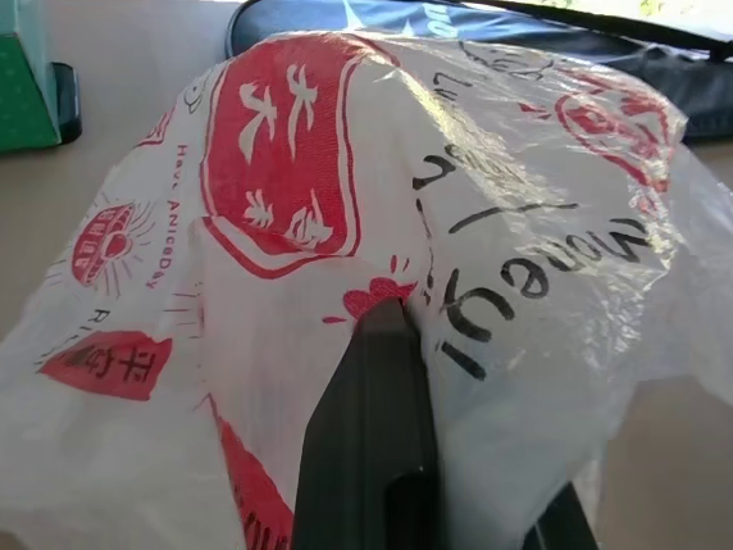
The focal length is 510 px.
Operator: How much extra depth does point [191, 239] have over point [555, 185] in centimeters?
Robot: Approximately 8.5 centimetres.
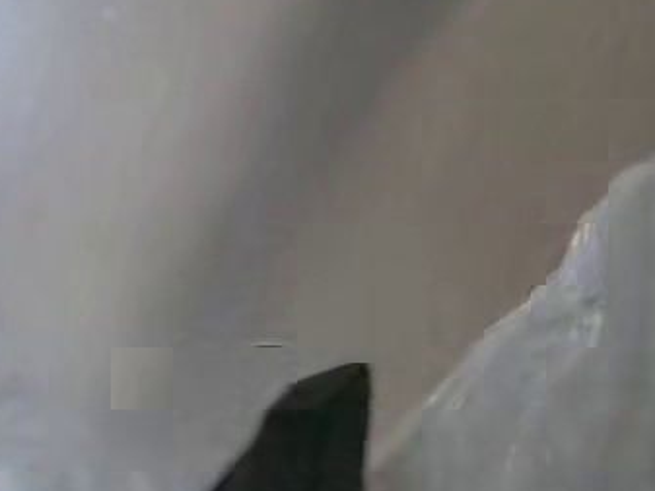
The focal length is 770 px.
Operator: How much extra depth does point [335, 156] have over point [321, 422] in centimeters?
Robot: Approximately 15.9 centimetres.
